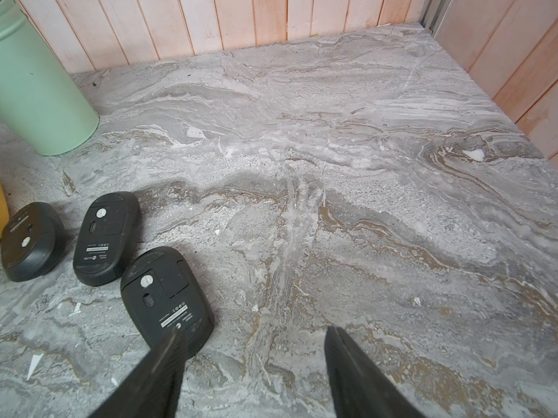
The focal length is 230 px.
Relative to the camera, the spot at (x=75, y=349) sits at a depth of two hundred millimetres.
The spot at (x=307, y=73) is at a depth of four hundred ten millimetres.
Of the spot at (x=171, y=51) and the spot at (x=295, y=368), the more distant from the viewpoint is the spot at (x=171, y=51).
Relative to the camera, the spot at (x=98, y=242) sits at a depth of two hundred twenty-two millimetres.
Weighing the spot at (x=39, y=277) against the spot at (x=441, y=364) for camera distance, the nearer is the spot at (x=441, y=364).
